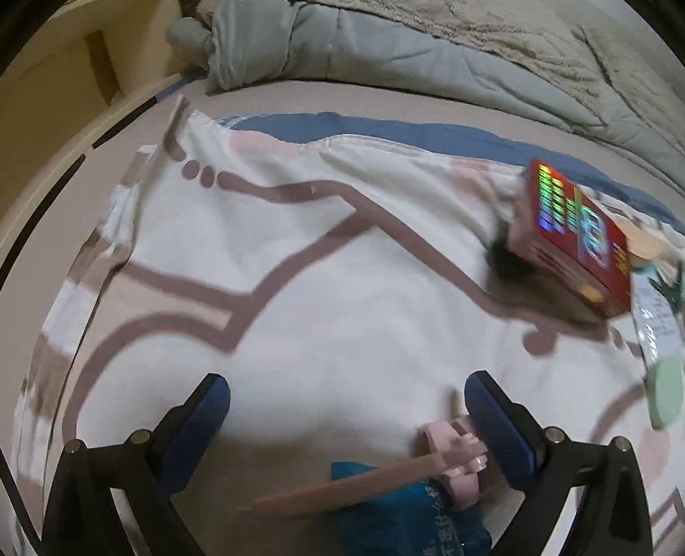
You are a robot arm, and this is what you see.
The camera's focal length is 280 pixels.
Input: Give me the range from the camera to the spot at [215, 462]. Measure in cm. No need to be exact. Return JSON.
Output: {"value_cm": 9}
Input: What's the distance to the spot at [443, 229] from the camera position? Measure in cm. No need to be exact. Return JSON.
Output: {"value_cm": 15}
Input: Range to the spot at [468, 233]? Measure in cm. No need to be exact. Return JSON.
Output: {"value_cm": 15}
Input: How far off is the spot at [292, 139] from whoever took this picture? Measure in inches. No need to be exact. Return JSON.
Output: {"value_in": 8}
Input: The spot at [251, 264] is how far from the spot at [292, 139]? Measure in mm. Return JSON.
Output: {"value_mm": 122}
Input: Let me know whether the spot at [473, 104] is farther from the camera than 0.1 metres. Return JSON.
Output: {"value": true}
